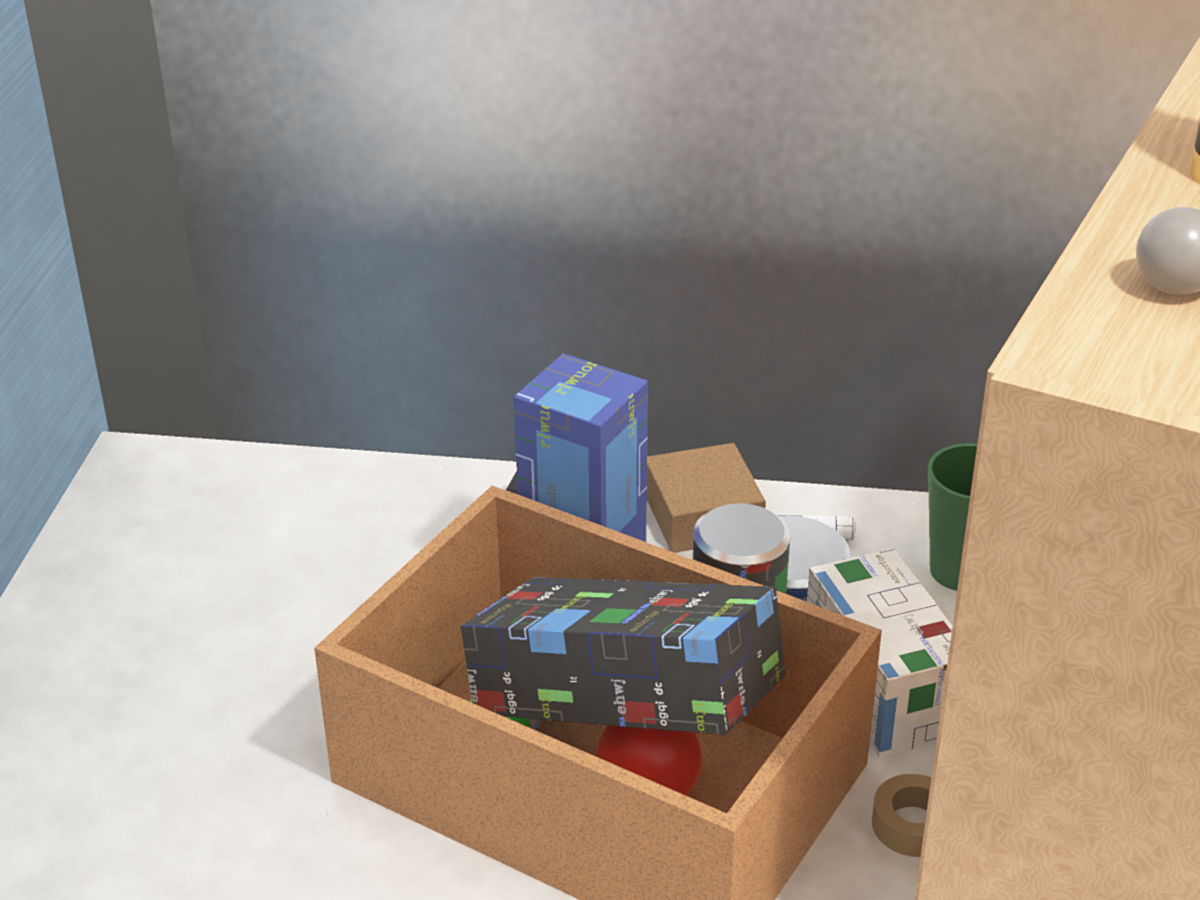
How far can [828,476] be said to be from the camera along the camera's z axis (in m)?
1.87

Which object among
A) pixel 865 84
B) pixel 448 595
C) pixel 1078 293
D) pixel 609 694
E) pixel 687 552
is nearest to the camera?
pixel 1078 293

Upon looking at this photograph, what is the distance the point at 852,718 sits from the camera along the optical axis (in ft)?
3.87

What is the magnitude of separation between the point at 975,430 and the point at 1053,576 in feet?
3.06

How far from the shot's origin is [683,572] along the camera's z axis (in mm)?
1233

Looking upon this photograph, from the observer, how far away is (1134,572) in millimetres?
872

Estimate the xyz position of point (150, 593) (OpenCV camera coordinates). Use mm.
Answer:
(-340, 109, 1398)

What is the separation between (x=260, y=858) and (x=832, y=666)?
0.39 metres

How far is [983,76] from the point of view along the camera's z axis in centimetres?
160.0

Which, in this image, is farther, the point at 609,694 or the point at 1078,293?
the point at 609,694

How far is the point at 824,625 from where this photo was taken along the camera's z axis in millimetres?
1188

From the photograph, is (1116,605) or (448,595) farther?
(448,595)

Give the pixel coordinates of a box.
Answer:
(696, 489)

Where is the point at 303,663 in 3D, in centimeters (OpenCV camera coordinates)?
(-21.4, 15.4, 133.3)

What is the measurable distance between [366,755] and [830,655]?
30.8 centimetres

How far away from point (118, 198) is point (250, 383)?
6.123ft

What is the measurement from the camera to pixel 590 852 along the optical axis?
44.16 inches

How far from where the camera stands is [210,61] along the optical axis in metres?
1.69
